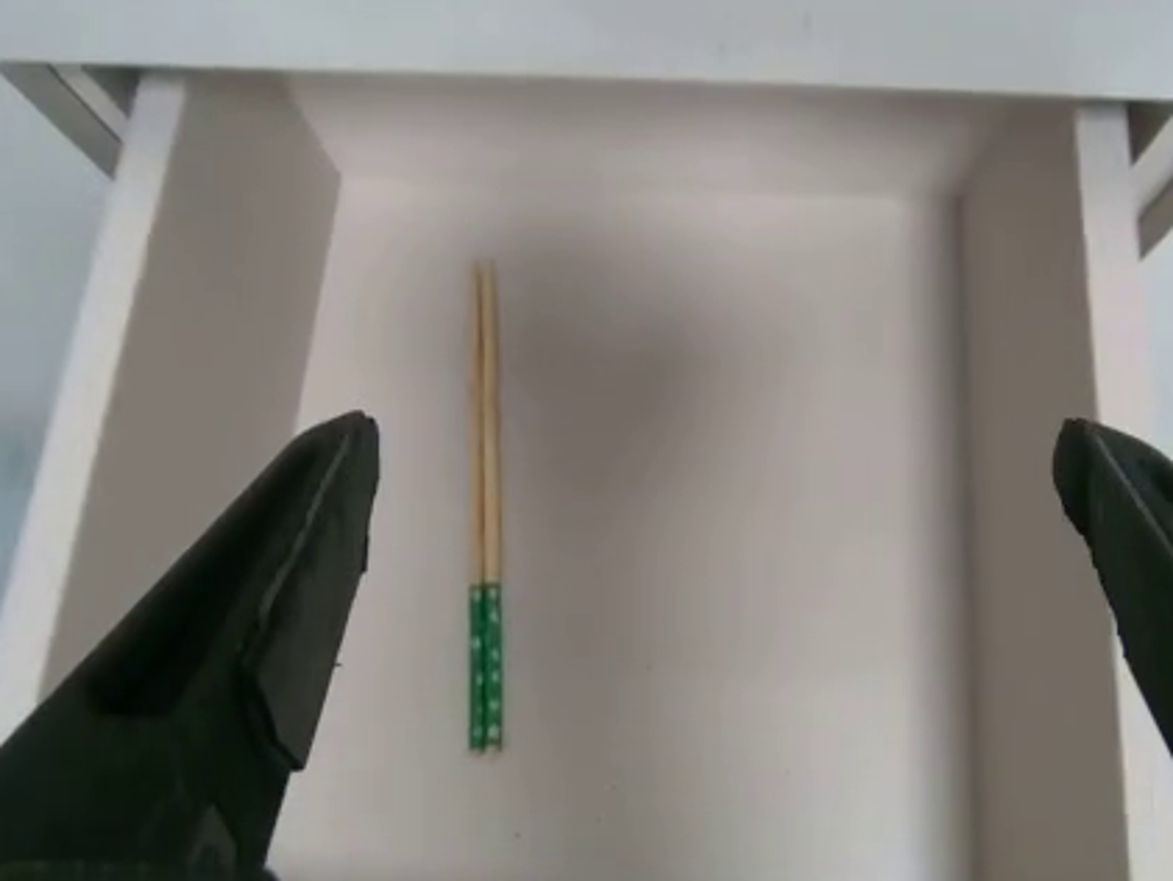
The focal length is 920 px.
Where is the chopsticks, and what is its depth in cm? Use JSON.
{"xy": [483, 511], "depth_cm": 40.7}
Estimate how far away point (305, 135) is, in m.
0.40
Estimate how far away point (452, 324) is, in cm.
42.4
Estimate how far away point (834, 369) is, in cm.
40.2
